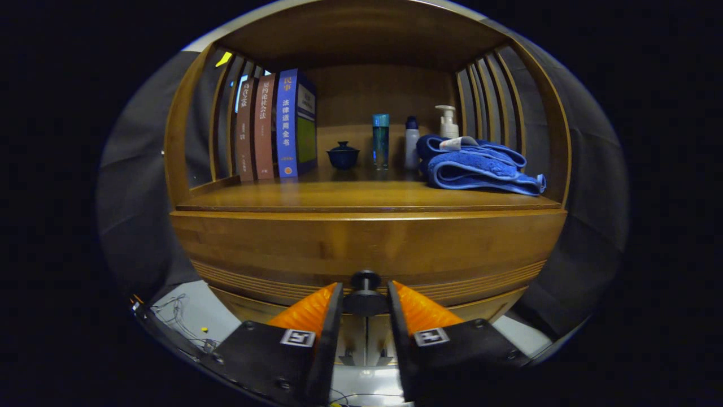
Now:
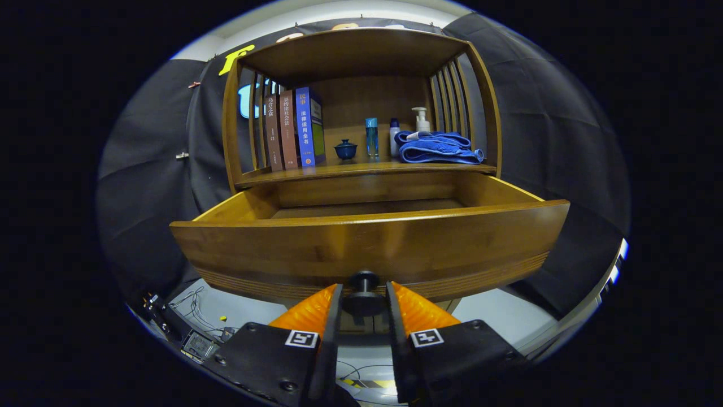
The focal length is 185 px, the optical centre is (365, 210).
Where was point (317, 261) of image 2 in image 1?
moved
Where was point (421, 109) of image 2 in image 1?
[448, 109]
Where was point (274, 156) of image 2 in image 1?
[243, 161]
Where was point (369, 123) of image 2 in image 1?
[378, 121]
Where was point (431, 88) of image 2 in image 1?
[458, 85]
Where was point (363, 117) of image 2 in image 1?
[370, 114]
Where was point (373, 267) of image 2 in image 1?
moved
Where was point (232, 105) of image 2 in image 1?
[188, 93]
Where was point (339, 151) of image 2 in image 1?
[333, 157]
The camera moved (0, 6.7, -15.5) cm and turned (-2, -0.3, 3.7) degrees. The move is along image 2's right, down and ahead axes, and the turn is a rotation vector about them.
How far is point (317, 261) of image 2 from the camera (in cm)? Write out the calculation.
Match in image 1: it moved, so can't triangulate
Depth by eye: about 14.6 cm
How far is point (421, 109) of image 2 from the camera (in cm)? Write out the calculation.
Match in image 1: (448, 109)
Lens distortion: too large to triangulate
Depth by eye: about 47.6 cm
